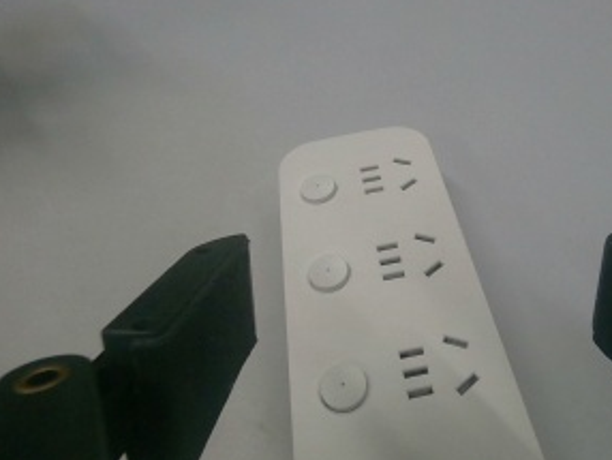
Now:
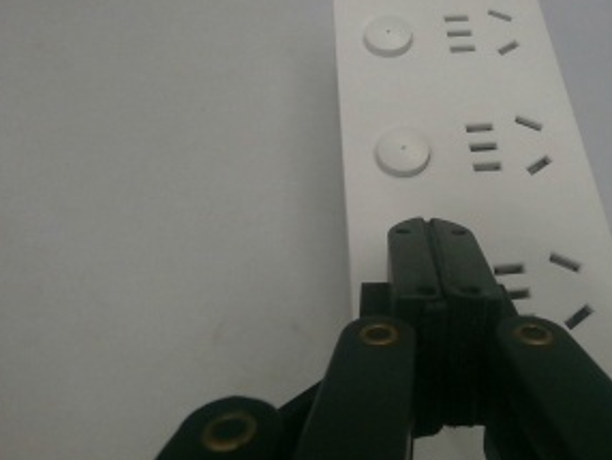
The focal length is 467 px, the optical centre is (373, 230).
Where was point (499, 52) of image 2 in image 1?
[402, 188]
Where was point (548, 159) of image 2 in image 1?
[441, 263]
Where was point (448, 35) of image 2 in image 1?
[363, 181]
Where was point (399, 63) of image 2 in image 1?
[327, 207]
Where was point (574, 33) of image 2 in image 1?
[480, 160]
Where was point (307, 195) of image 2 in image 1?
[271, 317]
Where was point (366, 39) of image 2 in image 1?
[302, 193]
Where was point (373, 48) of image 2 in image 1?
[307, 199]
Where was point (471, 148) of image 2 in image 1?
[381, 263]
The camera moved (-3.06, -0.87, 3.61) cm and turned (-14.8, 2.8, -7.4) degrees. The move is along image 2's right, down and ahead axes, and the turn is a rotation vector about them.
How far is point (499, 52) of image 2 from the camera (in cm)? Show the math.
In image 1: (402, 188)
Lens distortion: small
With the camera's turn undone = (402, 188) rotated by (14.8, -2.8, 7.4) degrees = (394, 64)
Disparity in x = 394 - 499 = -105 px
Pixels from centre = 394 - 373 = 21 px
Depth = (focal length * move right - pixels from centre * move ahead) / disparity = (467 * (-3.06) - 21 * 3.61) / (-105) = (-1429.02 - 75.81) / (-105) = -1504.83 / (-105) = 14.3 cm
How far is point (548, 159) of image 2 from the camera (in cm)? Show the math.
In image 1: (441, 263)
Lens distortion: small
With the camera's turn undone = (441, 263) rotated by (14.8, -2.8, 7.4) degrees = (422, 149)
Disparity in x = 422 - 548 = -126 px
Pixels from centre = 422 - 373 = 49 px
Depth = (focal length * move right - pixels from centre * move ahead) / disparity = (467 * (-3.06) - 49 * 3.61) / (-126) = (-1429.02 - 176.89) / (-126) = -1605.91 / (-126) = 12.7 cm
